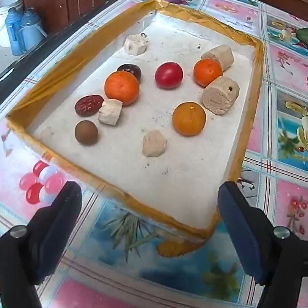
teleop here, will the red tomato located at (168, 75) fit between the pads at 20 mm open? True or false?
False

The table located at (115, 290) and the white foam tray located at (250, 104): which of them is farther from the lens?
That's the white foam tray.

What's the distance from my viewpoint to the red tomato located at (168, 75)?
It's roughly 255 mm from the lens.

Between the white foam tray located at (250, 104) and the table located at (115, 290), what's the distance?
Estimated: 210 mm.

